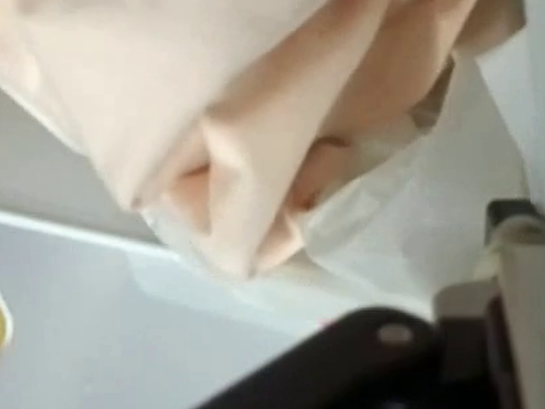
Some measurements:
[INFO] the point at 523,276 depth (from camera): 13.0 centimetres
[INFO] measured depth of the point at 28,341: 55.1 centimetres
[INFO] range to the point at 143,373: 56.5 centimetres
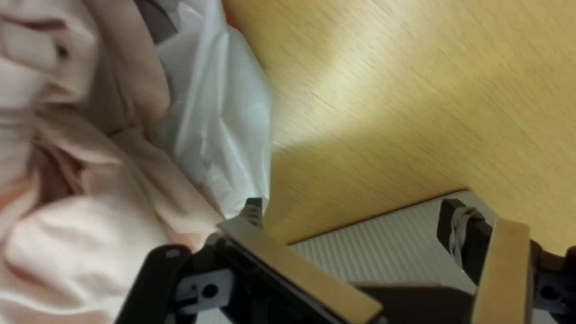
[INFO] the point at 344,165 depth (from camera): 27.5 centimetres
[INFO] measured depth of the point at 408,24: 21.3 centimetres
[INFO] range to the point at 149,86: 17.8 centimetres
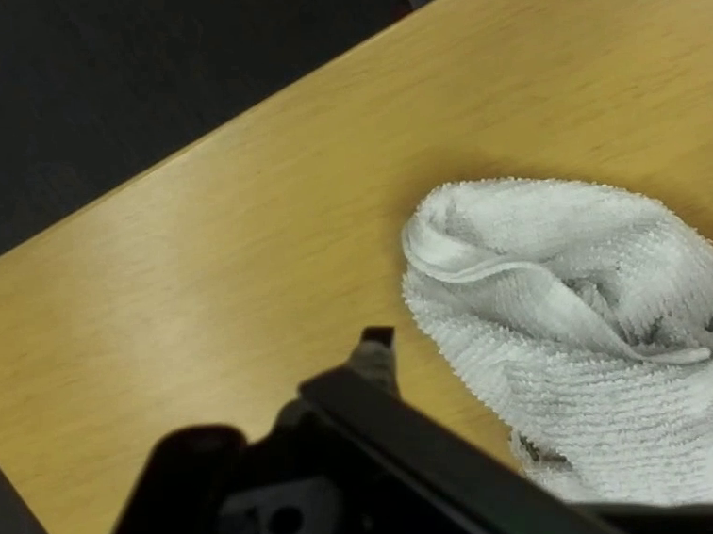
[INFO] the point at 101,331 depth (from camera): 39.3 centimetres
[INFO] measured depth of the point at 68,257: 38.5 centimetres
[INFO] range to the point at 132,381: 39.7 centimetres
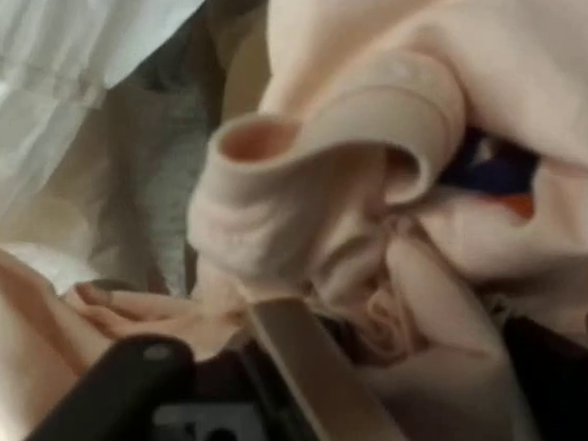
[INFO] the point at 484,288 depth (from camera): 13.9 centimetres
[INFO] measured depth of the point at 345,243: 13.7 centimetres
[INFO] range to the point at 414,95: 12.6 centimetres
